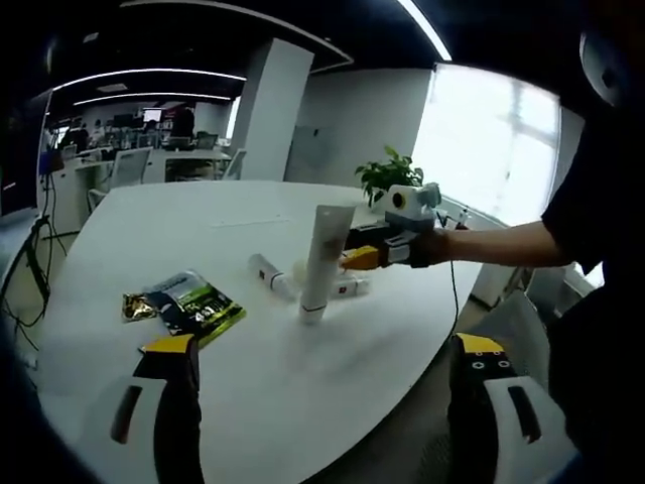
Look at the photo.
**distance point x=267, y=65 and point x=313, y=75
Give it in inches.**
Estimated: 65.8 in.

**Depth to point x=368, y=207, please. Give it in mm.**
Point x=368, y=207 sits about 1184 mm away.

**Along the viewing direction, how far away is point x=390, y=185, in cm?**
Looks like 101.7 cm.

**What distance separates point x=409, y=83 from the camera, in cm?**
Roughly 218.3 cm.

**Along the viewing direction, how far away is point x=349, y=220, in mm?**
Roughly 267 mm.

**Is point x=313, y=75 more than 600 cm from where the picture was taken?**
no

